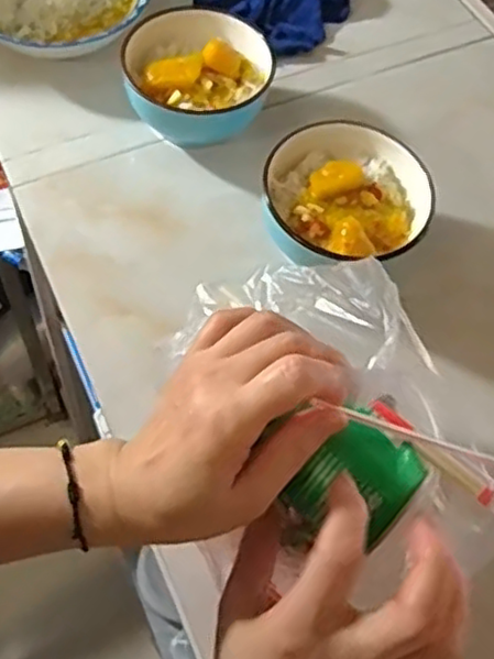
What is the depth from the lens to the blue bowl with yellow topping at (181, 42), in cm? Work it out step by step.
Edges: (122, 77), (273, 77)
True size parallel to the image plane ~ 13.0 cm
Apparent size = 273 - 122 = 151 px
Focal length ~ 720 px
Depth = focal length * true size / apparent size = 720 * 13.0 / 151 = 62.0 cm
